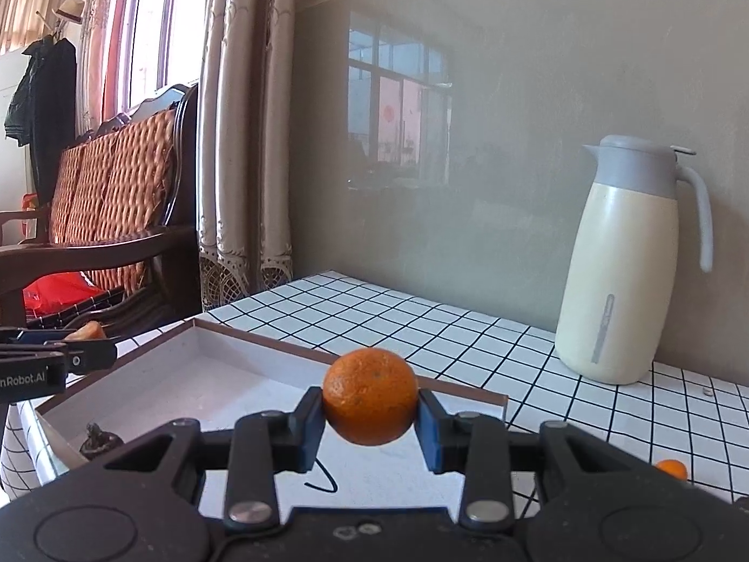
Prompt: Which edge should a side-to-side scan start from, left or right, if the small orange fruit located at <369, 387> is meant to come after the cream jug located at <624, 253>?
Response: Right

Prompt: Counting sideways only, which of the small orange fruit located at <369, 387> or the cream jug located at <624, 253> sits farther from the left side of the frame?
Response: The cream jug

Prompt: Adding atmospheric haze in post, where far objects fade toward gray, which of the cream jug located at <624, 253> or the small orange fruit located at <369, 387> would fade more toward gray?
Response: The cream jug

